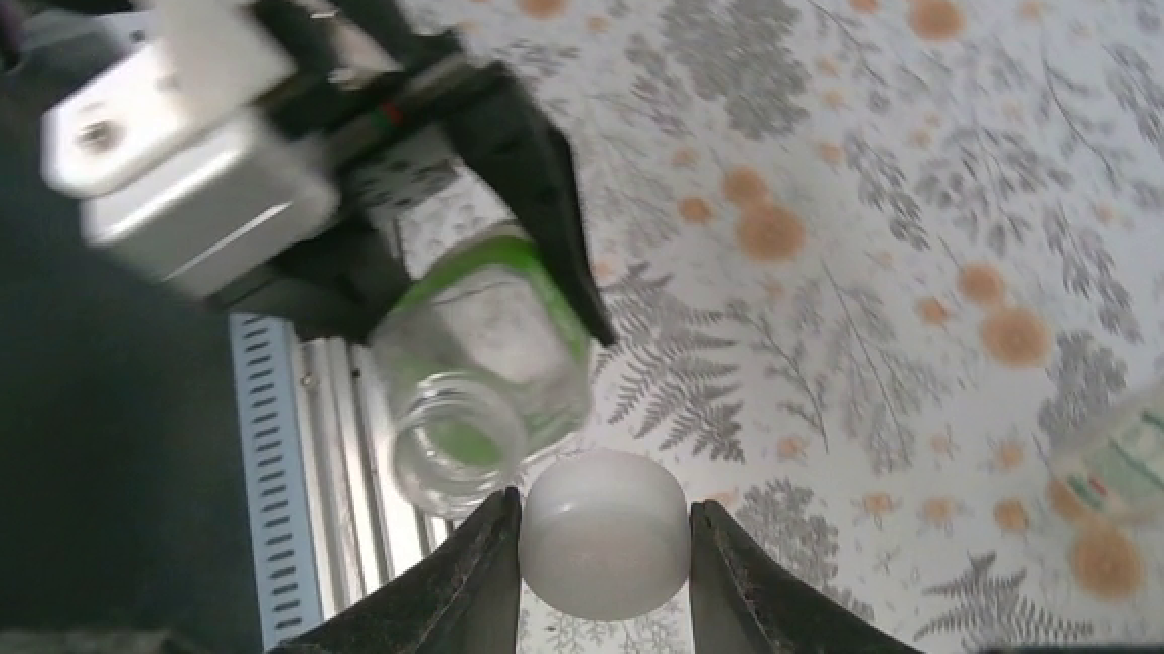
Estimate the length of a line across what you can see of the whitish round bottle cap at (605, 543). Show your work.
True size ~ 3.0 cm
Edges: (605, 451), (605, 618)
Size in the image = 618 - 451 = 167 px
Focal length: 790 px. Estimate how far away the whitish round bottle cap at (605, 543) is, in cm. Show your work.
Distance = focal length * true size / size in the image = 790 * 3.0 / 167 = 14.2 cm
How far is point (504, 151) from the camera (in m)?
0.208
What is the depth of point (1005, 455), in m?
0.484
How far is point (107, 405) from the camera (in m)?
0.565
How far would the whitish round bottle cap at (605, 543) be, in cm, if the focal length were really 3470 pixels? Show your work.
Distance = focal length * true size / size in the image = 3470 * 3.0 / 167 = 62.3 cm
